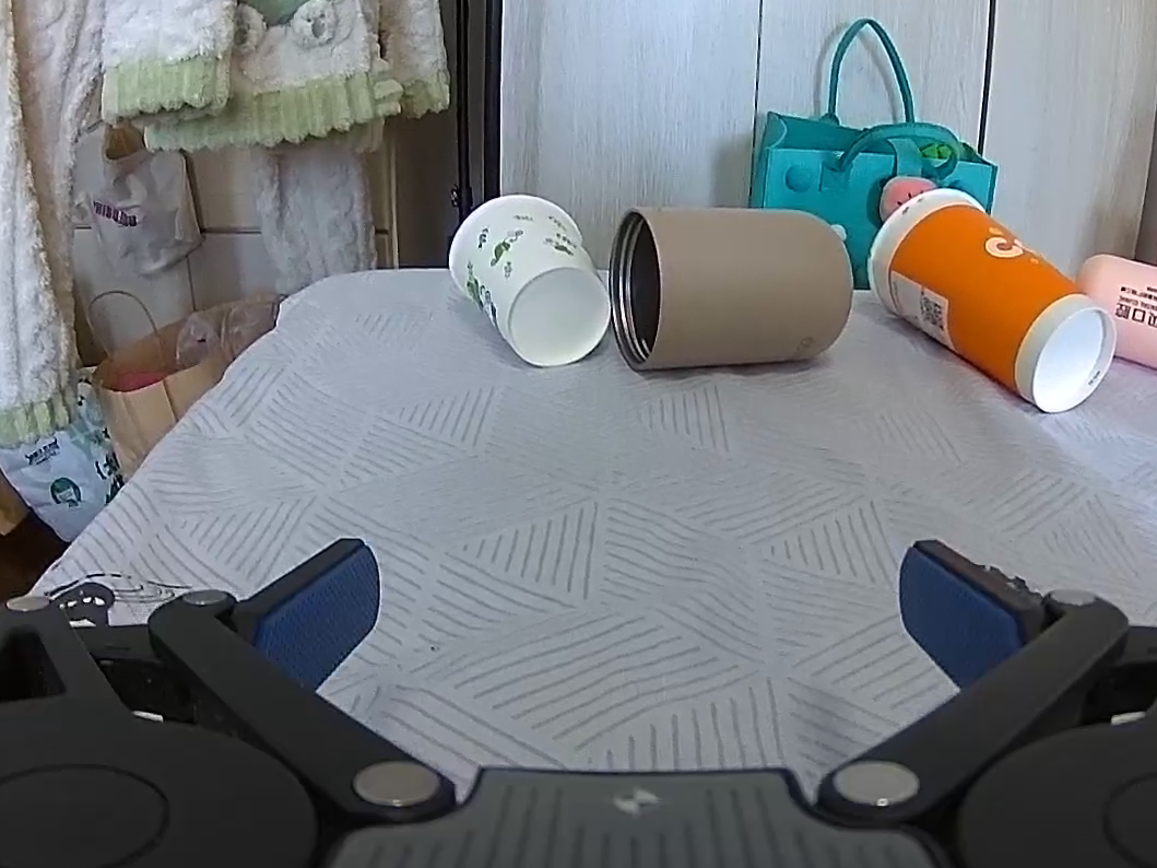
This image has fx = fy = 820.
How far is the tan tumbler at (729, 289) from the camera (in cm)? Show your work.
Actual span ~ 7.3 cm
Edges: (729, 209), (729, 366)
Span in the image = 366 - 209 = 157 px
Distance = focal length * actual span / span in the image = 820 * 7.3 / 157 = 38.1 cm
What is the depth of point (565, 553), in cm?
25.2
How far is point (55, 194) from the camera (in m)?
0.717
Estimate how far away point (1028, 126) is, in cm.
108.6
